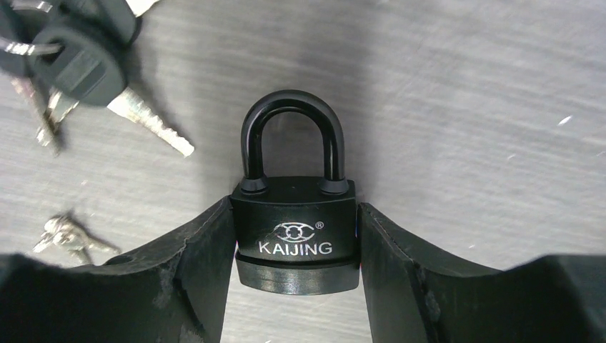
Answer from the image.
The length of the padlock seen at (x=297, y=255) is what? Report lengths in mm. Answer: 86
